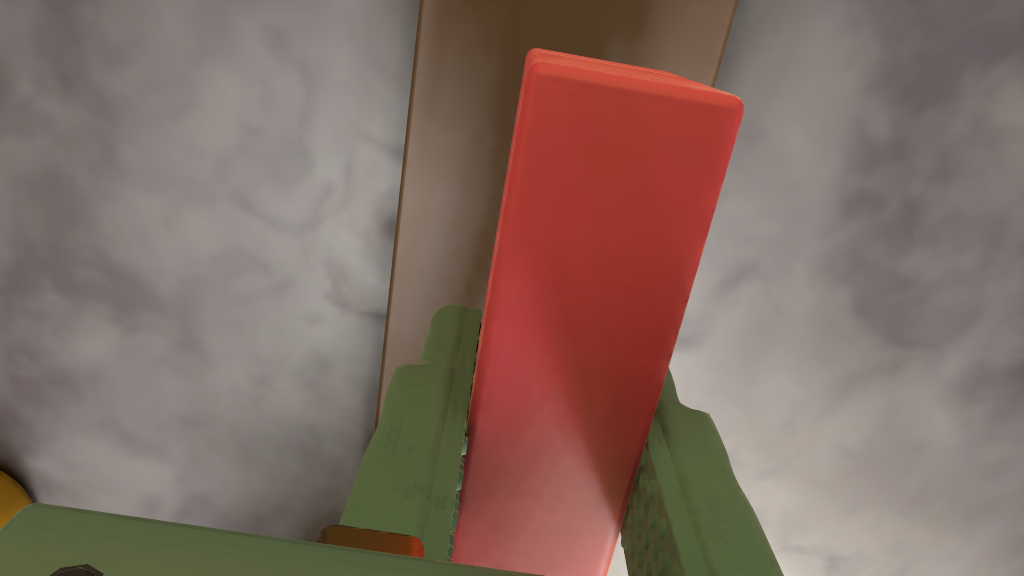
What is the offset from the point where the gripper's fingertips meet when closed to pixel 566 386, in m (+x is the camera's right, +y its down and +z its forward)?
(0.002, 0.000, -0.048)

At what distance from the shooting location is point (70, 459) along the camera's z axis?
0.955 ft

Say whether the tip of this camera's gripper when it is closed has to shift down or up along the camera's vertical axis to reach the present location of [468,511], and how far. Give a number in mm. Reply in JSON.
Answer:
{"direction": "down", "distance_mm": 23}

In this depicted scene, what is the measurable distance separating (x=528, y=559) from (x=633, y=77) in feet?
0.273

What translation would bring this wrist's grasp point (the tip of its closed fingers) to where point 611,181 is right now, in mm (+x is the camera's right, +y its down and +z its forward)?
(7, -31, -61)

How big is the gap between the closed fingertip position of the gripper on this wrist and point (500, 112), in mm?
102

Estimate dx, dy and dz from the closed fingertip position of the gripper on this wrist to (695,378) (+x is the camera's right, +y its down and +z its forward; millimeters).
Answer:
(69, 21, 118)

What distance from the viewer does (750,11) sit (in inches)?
8.43

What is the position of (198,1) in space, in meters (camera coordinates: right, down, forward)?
(-0.104, -0.095, 0.216)

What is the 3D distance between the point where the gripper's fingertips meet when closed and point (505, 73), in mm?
108

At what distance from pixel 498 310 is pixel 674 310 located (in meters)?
0.026

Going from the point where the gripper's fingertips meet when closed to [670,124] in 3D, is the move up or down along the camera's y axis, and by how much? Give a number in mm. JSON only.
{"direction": "up", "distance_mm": 38}

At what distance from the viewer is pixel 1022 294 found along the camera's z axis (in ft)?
0.827

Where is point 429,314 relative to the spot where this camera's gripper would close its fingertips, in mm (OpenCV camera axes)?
(-38, -6, 99)

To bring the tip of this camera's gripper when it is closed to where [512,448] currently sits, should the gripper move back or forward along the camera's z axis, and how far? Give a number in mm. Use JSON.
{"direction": "back", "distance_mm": 44}

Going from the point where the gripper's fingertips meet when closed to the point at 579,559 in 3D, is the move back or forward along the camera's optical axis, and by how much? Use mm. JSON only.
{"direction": "back", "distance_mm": 35}

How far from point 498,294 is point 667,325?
0.026 m

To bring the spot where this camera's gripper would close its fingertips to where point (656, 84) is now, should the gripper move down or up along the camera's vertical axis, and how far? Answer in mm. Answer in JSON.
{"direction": "up", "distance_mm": 43}

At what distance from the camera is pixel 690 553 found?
0.088m

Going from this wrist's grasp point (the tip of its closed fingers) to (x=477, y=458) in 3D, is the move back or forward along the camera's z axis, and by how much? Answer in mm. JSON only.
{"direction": "back", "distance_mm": 43}
